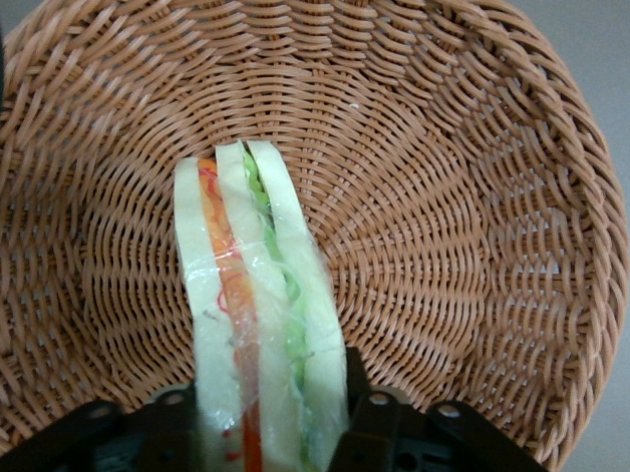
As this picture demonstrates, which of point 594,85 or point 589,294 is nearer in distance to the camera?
point 589,294

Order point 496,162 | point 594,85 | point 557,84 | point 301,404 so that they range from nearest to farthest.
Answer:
point 301,404 < point 557,84 < point 496,162 < point 594,85

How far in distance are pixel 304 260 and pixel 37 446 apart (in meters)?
0.088

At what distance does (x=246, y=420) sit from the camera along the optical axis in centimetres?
11.3

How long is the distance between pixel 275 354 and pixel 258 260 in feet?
0.103

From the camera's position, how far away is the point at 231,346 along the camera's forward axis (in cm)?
11.9

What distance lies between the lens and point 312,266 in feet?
0.450

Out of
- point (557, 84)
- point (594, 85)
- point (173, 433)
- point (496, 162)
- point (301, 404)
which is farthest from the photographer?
point (594, 85)

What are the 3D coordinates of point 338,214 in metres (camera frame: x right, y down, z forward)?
(0.012, -0.011, 0.205)

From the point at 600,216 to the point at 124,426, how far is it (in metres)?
0.188

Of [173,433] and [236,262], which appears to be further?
[236,262]

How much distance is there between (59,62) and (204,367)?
0.453 feet

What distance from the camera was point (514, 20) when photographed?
0.501ft

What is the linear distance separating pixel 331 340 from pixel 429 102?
131 millimetres

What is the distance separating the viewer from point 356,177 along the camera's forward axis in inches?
7.92

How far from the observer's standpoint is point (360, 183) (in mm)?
201

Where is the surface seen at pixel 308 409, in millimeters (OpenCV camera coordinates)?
(-2, 53, 118)

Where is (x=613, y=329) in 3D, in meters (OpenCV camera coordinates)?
(0.126, 0.040, 0.163)

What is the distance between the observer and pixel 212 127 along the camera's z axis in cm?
19.7

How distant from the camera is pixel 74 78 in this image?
0.168 meters

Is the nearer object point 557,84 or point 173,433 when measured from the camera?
point 173,433

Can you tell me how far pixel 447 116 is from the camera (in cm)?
19.2

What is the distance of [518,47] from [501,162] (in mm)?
53
